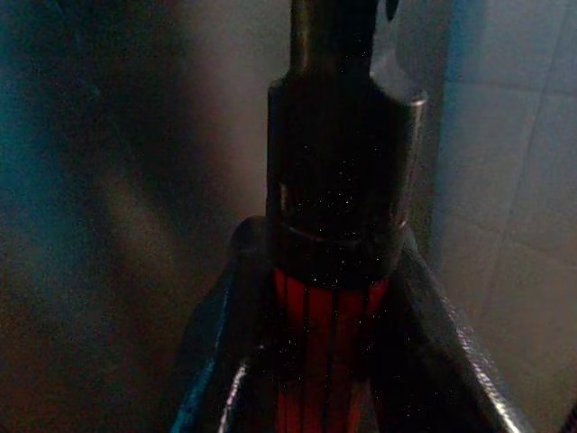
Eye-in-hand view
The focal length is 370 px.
I'd like the distance from the camera to the red handle near (326, 326). A rough figure will do. Tell me briefly.
Somewhere near 7 cm.
Compared with the surface at (454, 224), is the surface at (543, 38) farther from the camera?
No
Is the surface at (439, 246) in excess of 30 cm from the lens?
Yes
Taking depth into account, what's the distance between the red handle near (326, 326) and the surface at (454, 224)? A rough figure will do. Tell me briefly.
Straight line: 67 cm.
What depth would a depth sensor at the camera report for the surface at (302, 305)? A rough figure will do. Tell me briefly.
About 6 cm.
Who is nearer to the camera, the surface at (539, 99) or the surface at (483, 239)? Answer in a sentence.
That would be the surface at (539, 99).
